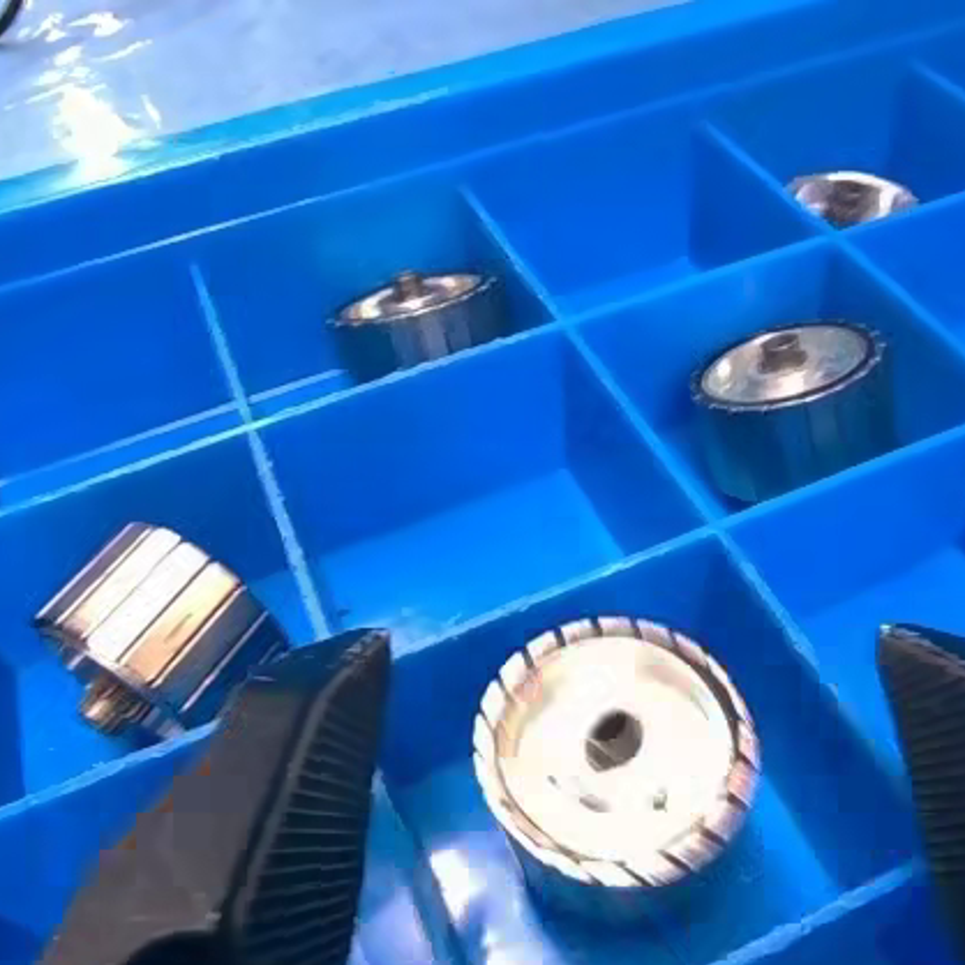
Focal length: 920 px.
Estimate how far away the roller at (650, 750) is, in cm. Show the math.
True size ≈ 3.6 cm
Opposite edges: (501, 825), (745, 703)
Size in pixels = sqrt((745 - 501)^2 + (825 - 703)^2) = 273 px
Depth = focal length * true size / size in pixels = 920 * 3.6 / 273 = 12.1 cm
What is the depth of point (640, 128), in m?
0.190
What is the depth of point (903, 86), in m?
0.204
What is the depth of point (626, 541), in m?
0.169
